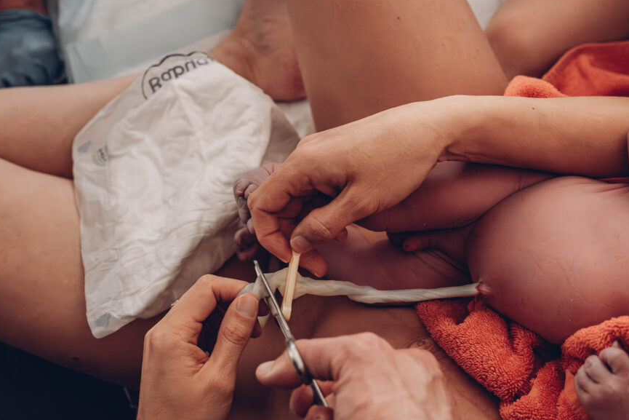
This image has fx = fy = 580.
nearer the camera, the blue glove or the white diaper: the white diaper
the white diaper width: 134 mm
